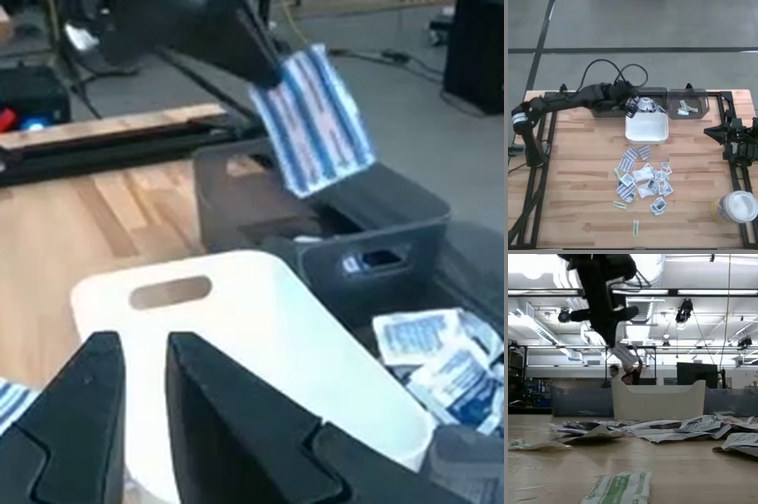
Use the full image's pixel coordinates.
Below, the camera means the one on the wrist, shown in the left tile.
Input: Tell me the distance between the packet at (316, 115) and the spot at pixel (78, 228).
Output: 32 centimeters.
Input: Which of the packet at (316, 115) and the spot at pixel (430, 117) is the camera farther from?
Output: The spot at pixel (430, 117).
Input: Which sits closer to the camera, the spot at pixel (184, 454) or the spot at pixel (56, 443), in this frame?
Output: The spot at pixel (56, 443).
